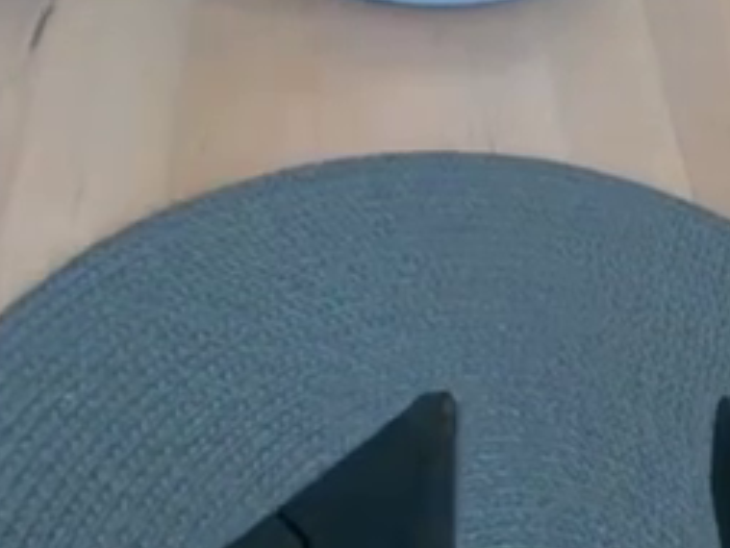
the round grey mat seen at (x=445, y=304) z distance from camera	29.1 centimetres
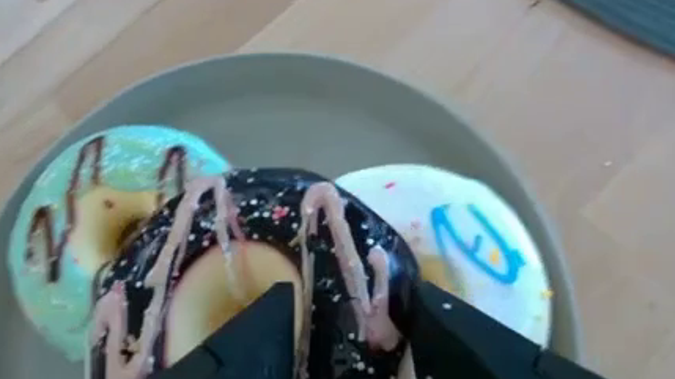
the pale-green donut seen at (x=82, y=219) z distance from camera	15.4 centimetres
